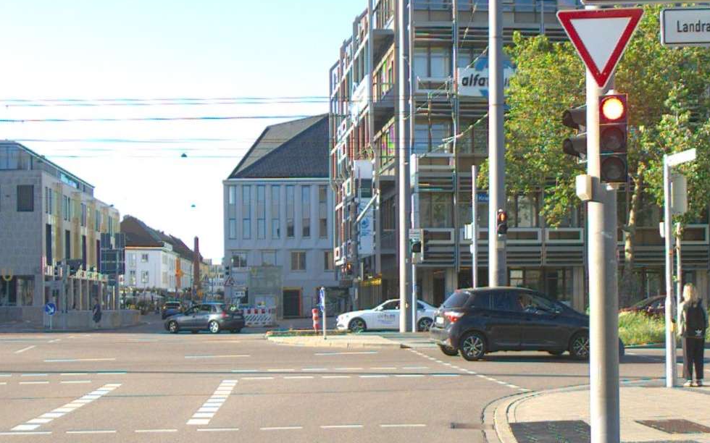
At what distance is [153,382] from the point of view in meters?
19.6

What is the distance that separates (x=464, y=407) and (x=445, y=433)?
2.82 metres

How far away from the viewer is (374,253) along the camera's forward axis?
6953 centimetres

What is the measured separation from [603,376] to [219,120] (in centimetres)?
1950

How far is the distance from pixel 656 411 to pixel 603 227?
54.8m

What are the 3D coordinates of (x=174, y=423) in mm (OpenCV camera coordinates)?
(-2076, 2211, 13346)

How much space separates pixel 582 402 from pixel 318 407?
3.59m

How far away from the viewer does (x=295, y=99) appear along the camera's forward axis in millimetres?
34429

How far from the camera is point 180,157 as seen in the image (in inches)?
1459

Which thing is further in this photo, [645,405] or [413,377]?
[413,377]

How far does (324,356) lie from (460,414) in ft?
38.5

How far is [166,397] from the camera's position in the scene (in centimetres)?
1686

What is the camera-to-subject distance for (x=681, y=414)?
1405cm

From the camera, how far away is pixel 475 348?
24843mm

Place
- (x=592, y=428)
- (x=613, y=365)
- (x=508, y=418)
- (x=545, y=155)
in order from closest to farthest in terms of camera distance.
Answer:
1. (x=592, y=428)
2. (x=508, y=418)
3. (x=613, y=365)
4. (x=545, y=155)

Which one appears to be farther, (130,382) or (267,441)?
(130,382)

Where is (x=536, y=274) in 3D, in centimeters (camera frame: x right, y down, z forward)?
(1175, 328, 7556)

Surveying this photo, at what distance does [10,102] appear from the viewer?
33.4 meters

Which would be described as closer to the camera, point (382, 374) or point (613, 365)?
point (382, 374)

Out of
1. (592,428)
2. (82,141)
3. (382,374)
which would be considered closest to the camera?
(592,428)

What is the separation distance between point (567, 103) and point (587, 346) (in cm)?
3643

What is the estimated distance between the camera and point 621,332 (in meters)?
30.4

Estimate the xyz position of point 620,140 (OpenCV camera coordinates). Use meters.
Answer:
(12.73, -3.68, 56.33)
